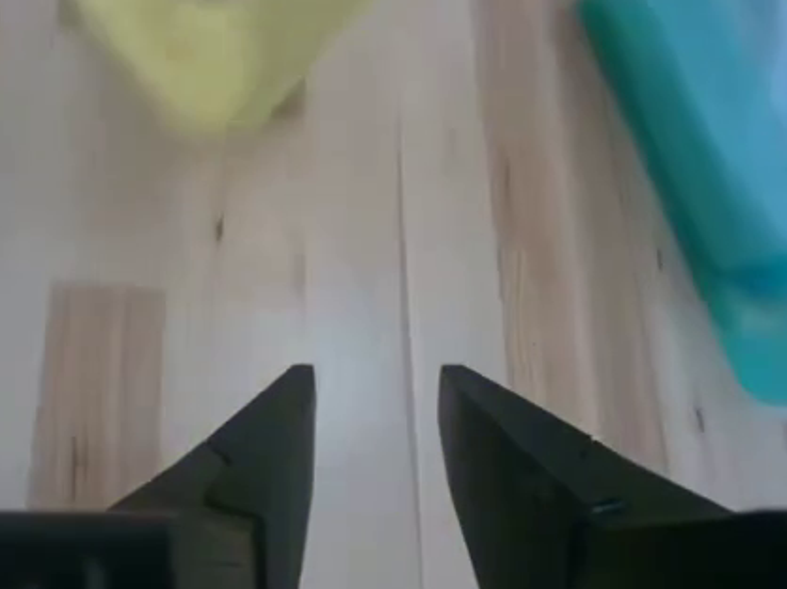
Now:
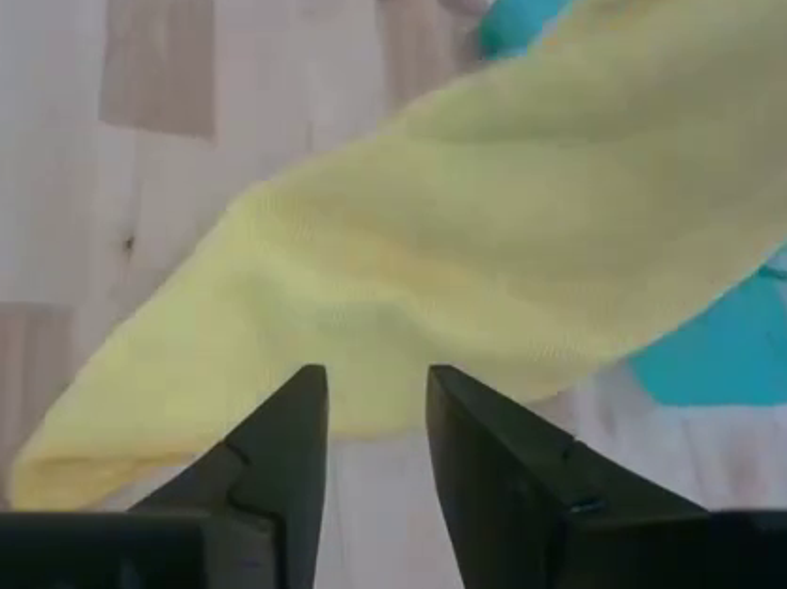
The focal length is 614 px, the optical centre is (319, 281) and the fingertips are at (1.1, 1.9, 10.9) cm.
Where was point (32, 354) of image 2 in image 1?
[131, 332]
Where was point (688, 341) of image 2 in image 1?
out of view
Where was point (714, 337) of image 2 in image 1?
out of view
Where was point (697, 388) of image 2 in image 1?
out of view
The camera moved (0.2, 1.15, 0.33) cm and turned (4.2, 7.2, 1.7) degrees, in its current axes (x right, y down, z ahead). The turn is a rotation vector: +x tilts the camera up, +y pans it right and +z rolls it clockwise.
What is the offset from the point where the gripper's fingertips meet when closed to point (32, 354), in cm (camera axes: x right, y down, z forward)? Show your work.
Same point in image 1: (131, 332)
Lens distortion: small
With the camera's turn undone = (131, 332) rotated by (-4.2, -7.2, -1.7) degrees = (43, 388)
Shift in y = 388 - 354 = 34 px
Pixels from centre = 388 - 281 = 107 px
Depth = (focal length · move down - pixels from centre · move ahead) / shift = (614 · 1.15 - 107 · 0.33) / 34 = (706.1 - 35.31) / 34 = 670.79 / 34 = 19.7 cm
Right of the camera = (x - centre x) · depth / focal length = (32 - 319) · 19.7 / 614 = -9.2 cm
Down from the camera = (y - centre y) · depth / focal length = (354 - 281) · 19.7 / 614 = 2.3 cm
From the fingertips = (right, down, depth) - fingertips = (-9.2, 2.3, 19.7) - (1.1, 1.9, 10.9) = (-10.3, 0.4, 8.8) cm
Between the fingers? no
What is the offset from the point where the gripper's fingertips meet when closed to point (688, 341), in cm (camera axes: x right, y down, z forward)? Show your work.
Same point in image 1: out of view, so can't triangulate
Depth ≈ 27.8 cm
Right of the camera ≈ 16.9 cm
Down from the camera ≈ 2.8 cm
From the fingertips = (right, down, depth) - fingertips = (16.9, 2.8, 27.8) - (1.1, 1.9, 10.9) = (15.8, 0.9, 16.9) cm
Between the fingers? no
